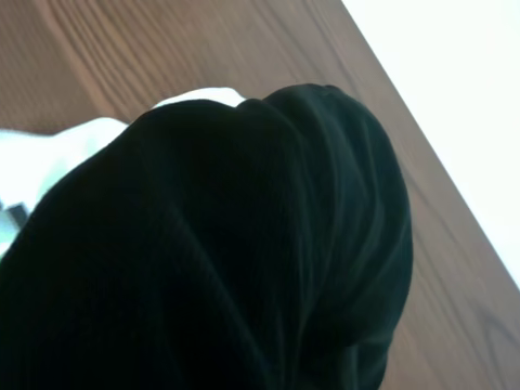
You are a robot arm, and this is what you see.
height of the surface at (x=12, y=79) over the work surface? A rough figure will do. 0 centimetres.
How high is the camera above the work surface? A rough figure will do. 20 centimetres.
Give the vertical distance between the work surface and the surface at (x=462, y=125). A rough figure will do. 4 centimetres.
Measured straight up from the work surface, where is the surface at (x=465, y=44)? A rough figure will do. 8 centimetres.
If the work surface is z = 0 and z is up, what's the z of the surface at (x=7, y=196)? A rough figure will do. 6 centimetres.
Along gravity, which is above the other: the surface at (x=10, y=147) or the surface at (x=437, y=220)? The surface at (x=10, y=147).
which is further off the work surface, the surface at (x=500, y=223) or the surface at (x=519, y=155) The surface at (x=519, y=155).
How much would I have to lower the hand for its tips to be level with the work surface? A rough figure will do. 11 centimetres.
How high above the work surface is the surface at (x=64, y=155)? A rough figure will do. 5 centimetres.
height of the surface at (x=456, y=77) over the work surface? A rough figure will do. 6 centimetres.
